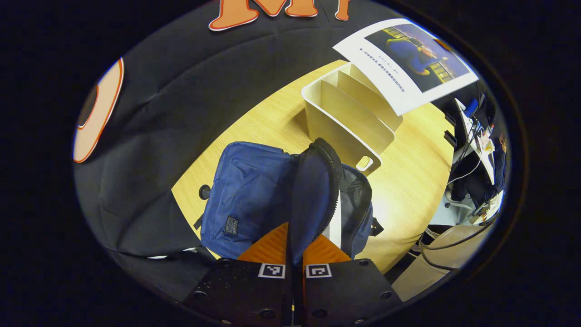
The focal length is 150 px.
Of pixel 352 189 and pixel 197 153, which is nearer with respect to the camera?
pixel 352 189

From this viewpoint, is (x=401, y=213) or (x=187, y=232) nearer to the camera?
(x=401, y=213)

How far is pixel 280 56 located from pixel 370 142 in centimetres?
41.0

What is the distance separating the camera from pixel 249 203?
0.292m

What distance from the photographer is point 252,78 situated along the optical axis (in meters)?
0.365

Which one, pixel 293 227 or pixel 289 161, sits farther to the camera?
pixel 289 161

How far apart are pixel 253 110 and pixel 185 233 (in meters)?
0.691

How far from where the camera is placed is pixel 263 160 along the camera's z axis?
0.319 metres

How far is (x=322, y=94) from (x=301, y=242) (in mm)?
375

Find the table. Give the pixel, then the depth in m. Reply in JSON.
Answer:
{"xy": [409, 190], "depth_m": 0.323}

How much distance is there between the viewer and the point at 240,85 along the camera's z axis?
1.171 feet

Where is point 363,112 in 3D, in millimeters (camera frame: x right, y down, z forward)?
(171, -140, 284)

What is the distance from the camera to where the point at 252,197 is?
0.295 metres

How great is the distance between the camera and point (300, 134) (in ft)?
1.473

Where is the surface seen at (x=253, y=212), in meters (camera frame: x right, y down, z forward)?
(-0.075, 0.111, 0.285)

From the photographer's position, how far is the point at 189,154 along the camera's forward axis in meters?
0.416

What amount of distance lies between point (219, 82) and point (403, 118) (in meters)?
0.489

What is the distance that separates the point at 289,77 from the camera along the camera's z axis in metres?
0.496
